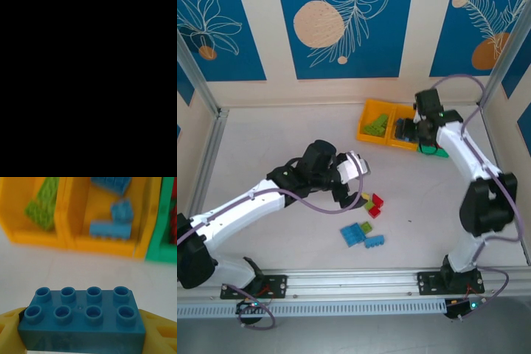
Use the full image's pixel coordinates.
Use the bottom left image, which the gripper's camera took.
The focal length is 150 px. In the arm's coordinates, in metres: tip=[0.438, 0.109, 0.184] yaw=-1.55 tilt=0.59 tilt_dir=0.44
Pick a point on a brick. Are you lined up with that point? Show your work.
Brick: at (81, 325)
Where the gripper would land: (80, 317)
Gap right in the picture ≈ 0.006 m
Gap up in the picture ≈ 0.003 m
Picture right, in the arm's axes = (cos(yaw), sin(yaw)) = (cos(-1.55), sin(-1.55)) = (0.021, -1.000)
Picture up, in the arm's axes = (-sin(yaw), cos(yaw)) = (1.000, 0.021)
Move = gap right · picture right + gap up · picture up = 0.006 · (0.021, -1.000) + 0.003 · (1.000, 0.021) = (0.003, -0.006) m
Target = tip + move = (0.438, 0.109) + (0.003, -0.006) = (0.441, 0.103) m
Distance to move = √(0.003² + (-0.006)²) = 0.007 m
Lined up (within 0.02 m)? 0.007 < 0.02, so yes
